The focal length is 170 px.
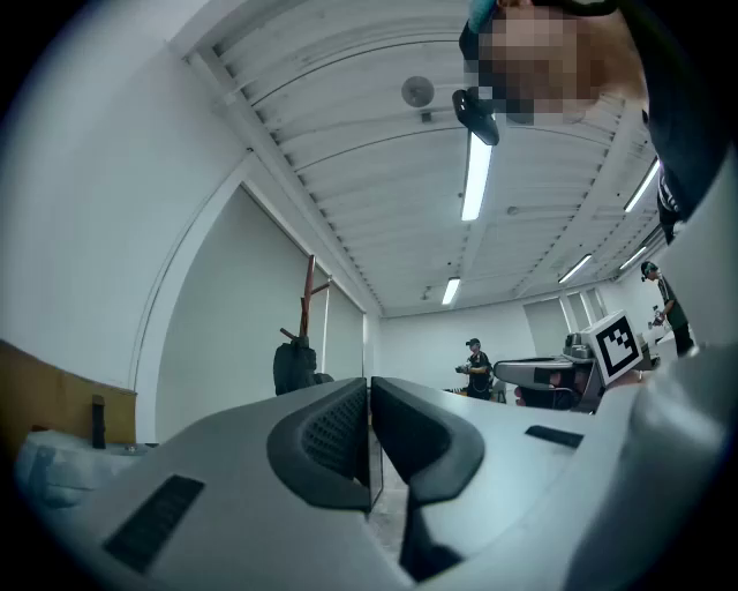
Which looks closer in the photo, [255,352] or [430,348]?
[255,352]

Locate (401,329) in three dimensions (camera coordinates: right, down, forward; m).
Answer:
(0.848, 0.906, 4.423)

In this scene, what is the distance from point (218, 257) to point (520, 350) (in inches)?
231.53

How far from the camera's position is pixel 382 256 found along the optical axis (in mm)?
2808

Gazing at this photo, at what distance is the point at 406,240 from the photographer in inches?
97.77

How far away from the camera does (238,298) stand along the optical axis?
3.686 ft

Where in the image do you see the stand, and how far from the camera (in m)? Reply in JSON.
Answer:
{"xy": [306, 306], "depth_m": 0.693}

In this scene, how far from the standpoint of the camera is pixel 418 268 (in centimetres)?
313.7

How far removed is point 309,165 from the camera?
4.648 feet

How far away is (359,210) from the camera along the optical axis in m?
1.980

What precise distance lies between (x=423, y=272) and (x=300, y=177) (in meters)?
2.606

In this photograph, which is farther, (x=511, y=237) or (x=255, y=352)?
(x=511, y=237)

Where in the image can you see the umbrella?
(296, 367)

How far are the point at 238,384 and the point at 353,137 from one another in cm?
218.2

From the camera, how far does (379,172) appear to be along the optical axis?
1.542 metres

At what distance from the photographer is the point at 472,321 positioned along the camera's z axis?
419.6 cm

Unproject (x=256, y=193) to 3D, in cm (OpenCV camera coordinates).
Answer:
(-99.9, -90.2, 126.1)

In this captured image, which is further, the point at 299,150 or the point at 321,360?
the point at 321,360

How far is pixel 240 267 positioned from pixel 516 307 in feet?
19.691
